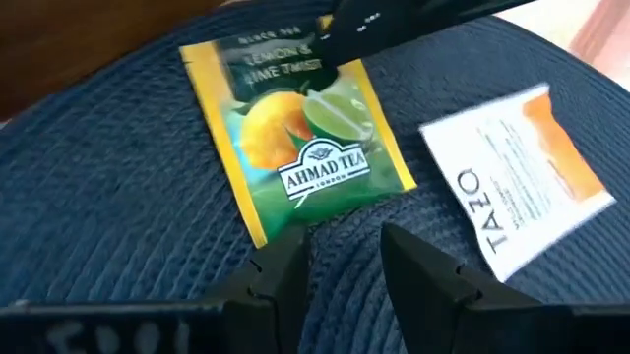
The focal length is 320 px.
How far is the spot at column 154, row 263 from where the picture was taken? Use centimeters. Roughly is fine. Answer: approximately 9 centimetres
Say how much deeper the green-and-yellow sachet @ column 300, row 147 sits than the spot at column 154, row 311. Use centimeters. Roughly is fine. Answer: approximately 8 centimetres
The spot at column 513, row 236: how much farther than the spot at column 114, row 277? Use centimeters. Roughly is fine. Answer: approximately 4 centimetres
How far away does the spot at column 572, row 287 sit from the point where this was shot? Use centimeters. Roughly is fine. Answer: approximately 12 centimetres
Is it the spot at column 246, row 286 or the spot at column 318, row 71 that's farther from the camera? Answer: the spot at column 318, row 71
